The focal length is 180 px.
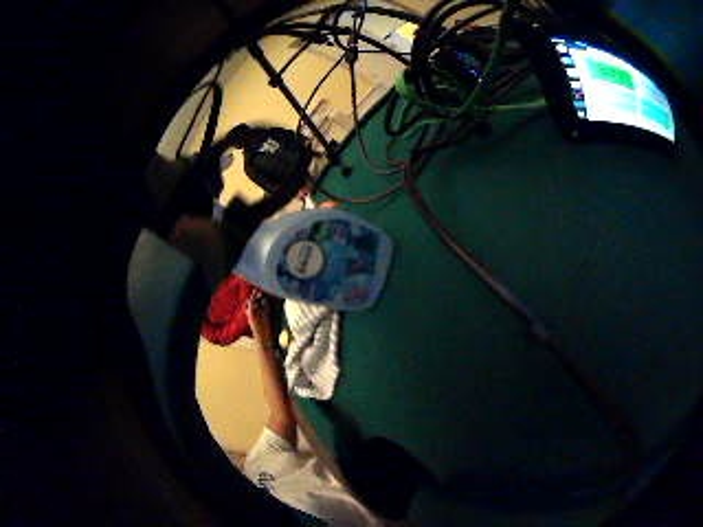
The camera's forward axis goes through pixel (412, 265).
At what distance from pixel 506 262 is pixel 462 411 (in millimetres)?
108

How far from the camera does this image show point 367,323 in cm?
19.2

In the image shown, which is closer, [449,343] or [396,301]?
[449,343]

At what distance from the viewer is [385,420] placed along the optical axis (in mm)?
132

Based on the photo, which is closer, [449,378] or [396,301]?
[449,378]

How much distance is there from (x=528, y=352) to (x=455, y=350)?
0.050 metres

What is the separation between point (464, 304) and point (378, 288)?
0.309 feet

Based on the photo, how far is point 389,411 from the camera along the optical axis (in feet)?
0.436

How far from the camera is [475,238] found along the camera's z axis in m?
0.130

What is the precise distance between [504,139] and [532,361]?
0.590 ft

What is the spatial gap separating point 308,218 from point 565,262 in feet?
0.592

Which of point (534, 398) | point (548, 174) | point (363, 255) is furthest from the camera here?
point (363, 255)

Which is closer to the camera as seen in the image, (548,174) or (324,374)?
(548,174)

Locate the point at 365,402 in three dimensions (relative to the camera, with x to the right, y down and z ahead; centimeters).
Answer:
(-5.1, 15.2, 15.7)

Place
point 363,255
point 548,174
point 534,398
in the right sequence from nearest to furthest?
1. point 534,398
2. point 548,174
3. point 363,255

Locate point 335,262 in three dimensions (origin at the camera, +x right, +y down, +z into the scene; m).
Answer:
(-0.065, -0.003, 0.144)

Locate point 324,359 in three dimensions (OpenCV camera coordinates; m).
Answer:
(-0.132, 0.140, 0.225)

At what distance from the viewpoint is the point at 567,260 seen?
0.261 ft

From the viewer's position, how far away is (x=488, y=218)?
126 millimetres

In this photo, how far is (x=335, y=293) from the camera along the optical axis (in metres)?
0.150

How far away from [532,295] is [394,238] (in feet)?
0.495

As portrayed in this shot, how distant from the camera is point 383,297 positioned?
0.186m

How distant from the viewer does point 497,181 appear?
0.415 ft
